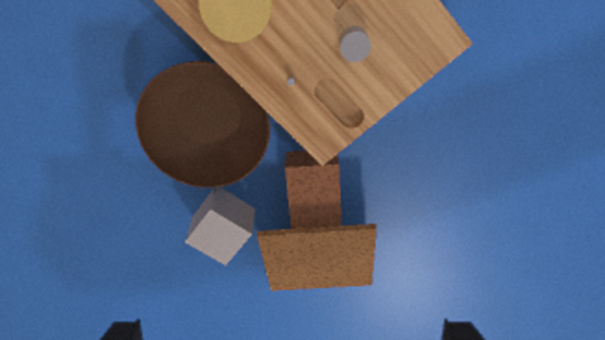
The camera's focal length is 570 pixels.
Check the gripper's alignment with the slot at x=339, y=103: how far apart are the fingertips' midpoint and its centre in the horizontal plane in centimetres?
around 6 cm

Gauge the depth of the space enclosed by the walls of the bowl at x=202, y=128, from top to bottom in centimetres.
around 3 cm

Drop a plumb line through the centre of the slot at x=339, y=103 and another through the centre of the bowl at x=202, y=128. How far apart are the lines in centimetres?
around 10 cm

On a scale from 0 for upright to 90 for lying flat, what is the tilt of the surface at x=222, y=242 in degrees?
around 90°

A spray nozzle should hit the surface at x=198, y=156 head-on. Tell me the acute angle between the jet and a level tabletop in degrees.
around 54°

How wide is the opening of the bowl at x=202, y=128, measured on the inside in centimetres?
around 10 cm

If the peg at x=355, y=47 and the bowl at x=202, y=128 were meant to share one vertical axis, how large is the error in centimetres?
around 13 cm

